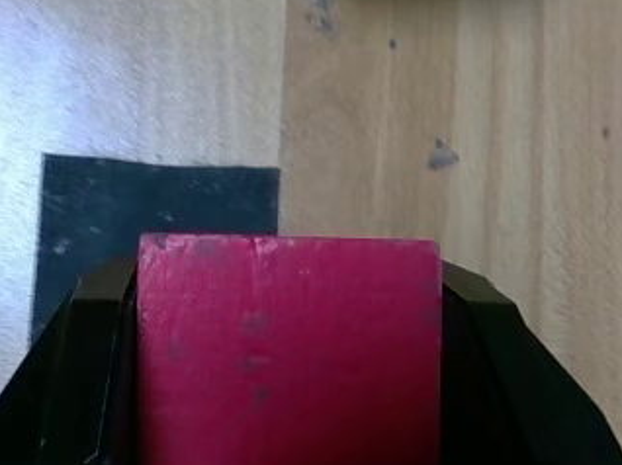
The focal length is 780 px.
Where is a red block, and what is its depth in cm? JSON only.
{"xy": [290, 350], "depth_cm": 10.3}
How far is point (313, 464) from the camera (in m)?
0.10
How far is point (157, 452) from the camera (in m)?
0.10
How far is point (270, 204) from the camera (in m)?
0.16
